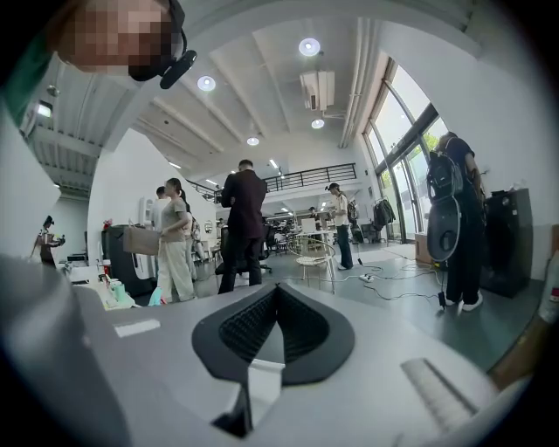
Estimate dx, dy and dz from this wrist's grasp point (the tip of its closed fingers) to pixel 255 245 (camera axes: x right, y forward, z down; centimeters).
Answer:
(-22.5, 126.7, 22.6)

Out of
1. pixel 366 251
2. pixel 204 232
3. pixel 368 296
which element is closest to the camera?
pixel 368 296

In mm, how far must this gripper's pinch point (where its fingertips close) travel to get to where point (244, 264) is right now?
1423

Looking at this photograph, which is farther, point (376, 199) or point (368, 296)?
point (376, 199)

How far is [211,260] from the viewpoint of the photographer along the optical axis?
4.107 metres

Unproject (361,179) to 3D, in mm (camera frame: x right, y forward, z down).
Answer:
(3528, 4912, -1688)

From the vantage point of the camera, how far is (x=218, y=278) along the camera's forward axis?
238.3 centimetres

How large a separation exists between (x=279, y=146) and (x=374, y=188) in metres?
4.752

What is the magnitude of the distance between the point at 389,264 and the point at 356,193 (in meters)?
4.701

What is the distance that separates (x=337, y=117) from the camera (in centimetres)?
415.9

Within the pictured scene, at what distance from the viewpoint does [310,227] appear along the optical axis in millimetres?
2344

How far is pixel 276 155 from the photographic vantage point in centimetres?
624.0

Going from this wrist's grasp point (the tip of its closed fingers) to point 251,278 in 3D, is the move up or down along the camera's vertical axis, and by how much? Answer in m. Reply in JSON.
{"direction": "down", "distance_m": 0.576}

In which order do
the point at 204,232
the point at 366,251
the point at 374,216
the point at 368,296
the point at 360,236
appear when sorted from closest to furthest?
the point at 368,296
the point at 360,236
the point at 366,251
the point at 374,216
the point at 204,232

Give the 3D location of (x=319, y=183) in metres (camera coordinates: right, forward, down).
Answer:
(1.845, 5.585, -1.576)

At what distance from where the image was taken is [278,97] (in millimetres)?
3925

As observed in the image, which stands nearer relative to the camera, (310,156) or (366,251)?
(366,251)

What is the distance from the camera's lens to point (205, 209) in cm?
466.7

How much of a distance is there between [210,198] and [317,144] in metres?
6.468

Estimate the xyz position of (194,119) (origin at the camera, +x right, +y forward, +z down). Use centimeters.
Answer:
(-353.5, 427.3, -427.6)

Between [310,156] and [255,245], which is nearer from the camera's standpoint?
[255,245]

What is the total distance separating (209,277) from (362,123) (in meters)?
6.681

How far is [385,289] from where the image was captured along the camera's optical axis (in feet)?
3.741

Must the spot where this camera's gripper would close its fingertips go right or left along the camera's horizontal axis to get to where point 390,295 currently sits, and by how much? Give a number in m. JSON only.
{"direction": "right", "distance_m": 1.172}

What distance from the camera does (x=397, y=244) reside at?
2.905 meters

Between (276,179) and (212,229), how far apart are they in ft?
12.223

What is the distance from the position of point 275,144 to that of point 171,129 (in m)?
5.028
